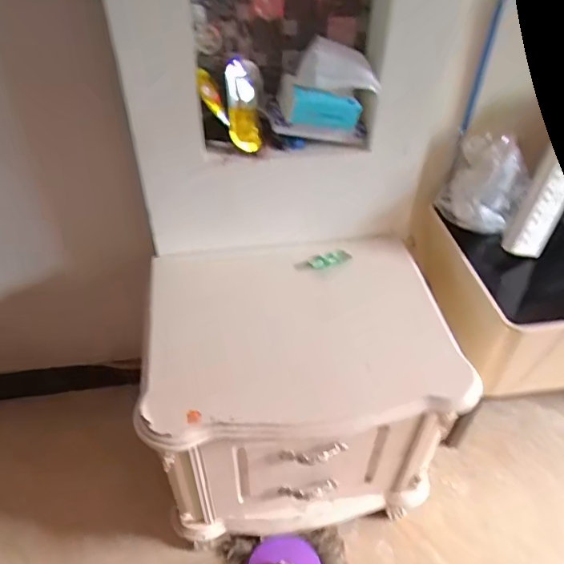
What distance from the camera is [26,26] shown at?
15.31 inches

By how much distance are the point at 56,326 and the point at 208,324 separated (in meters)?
0.409

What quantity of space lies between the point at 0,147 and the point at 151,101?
9.21 inches

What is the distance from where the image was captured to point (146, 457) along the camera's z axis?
1.244m

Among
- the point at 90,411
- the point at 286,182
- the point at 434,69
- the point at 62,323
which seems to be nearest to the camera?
the point at 434,69

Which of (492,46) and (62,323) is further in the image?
(62,323)

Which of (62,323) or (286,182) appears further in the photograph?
(62,323)

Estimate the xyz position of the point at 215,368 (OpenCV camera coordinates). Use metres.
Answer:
(-0.139, 0.180, 1.058)

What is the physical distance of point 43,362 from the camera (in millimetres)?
1244

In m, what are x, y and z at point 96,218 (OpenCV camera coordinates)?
(-0.363, -0.125, 0.989)

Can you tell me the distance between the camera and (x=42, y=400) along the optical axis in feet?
4.480

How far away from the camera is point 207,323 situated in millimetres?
1051

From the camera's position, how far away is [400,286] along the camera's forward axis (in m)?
0.950

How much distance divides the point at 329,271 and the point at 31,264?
628mm

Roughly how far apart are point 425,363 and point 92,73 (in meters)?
0.645

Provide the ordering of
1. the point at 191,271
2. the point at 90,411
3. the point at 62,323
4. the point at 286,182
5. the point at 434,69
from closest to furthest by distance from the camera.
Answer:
1. the point at 434,69
2. the point at 286,182
3. the point at 191,271
4. the point at 62,323
5. the point at 90,411

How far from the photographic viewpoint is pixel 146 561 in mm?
1091

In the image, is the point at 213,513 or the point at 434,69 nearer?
the point at 434,69

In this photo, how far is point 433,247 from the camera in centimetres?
118.3

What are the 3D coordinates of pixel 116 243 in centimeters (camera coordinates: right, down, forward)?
(-35.1, -8.1, 107.0)

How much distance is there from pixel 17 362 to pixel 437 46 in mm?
1135

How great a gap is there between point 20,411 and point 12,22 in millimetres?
1212

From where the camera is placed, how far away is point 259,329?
1.044 metres
